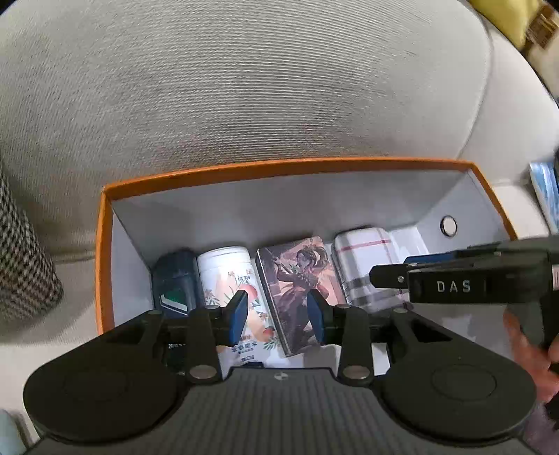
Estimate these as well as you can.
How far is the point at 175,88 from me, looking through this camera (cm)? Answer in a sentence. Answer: The distance from the camera to the point at 175,88 is 13.2 cm.
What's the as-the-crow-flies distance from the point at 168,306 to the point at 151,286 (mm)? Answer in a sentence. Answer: The distance from the point at 168,306 to the point at 151,286 is 29 mm.
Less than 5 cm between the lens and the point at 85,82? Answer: No
